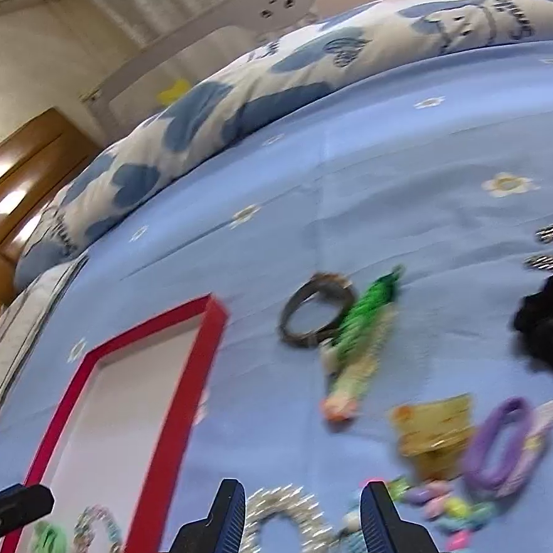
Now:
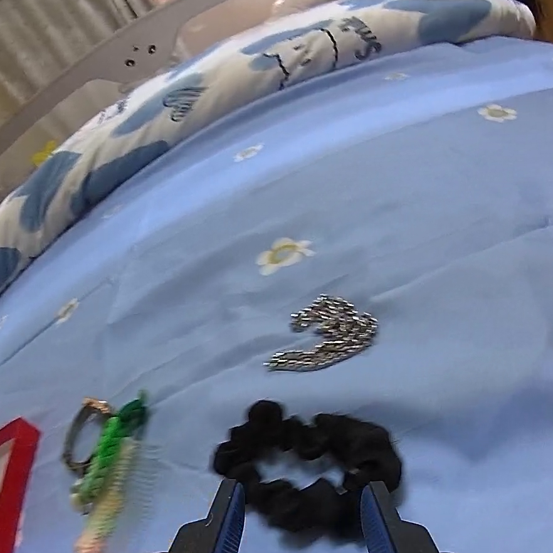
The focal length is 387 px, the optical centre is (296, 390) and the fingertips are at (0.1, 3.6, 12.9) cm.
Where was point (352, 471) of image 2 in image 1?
out of view
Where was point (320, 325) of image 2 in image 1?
out of view
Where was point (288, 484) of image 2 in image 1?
out of view
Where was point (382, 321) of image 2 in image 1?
out of view
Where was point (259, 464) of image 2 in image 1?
out of view
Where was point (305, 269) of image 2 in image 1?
[536, 198]
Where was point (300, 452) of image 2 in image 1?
out of view
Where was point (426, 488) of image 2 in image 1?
out of view
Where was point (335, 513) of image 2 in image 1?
out of view
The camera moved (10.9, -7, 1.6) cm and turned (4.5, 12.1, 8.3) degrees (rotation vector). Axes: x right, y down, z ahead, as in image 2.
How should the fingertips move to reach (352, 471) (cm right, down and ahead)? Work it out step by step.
Match in image 1: out of view, so can't triangulate
Depth by eye ≈ 15.3 cm
Right of the camera = (x - centre x) * depth / focal length = (352 - 296) * 15.3 / 387 = 2.2 cm
Down from the camera = (y - centre y) * depth / focal length = (471 - 390) * 15.3 / 387 = 3.2 cm
Offset = (right, down, depth) - fingertips = (2.2, 3.2, 15.3) - (0.1, 3.6, 12.9) = (2.1, -0.4, 2.4) cm
Between the fingers? no
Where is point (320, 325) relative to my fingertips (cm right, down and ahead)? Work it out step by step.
Match in image 1: out of view, so can't triangulate
Depth by eye ≈ 23.5 cm
Right of the camera = (x - centre x) * depth / focal length = (320 - 296) * 23.5 / 387 = 1.5 cm
Down from the camera = (y - centre y) * depth / focal length = (325 - 390) * 23.5 / 387 = -3.9 cm
Offset = (right, down, depth) - fingertips = (1.5, -3.9, 23.5) - (0.1, 3.6, 12.9) = (1.4, -7.5, 10.6) cm
Between the fingers? no
